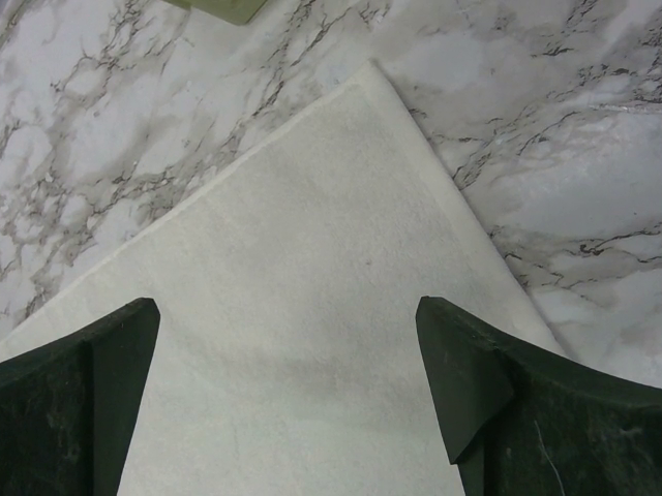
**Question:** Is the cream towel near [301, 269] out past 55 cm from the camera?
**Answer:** nope

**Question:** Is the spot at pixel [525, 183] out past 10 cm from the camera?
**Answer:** yep

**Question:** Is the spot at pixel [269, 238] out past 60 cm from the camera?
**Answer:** nope

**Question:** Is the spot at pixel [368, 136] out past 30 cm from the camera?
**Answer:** nope

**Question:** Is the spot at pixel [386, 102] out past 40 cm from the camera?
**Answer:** nope

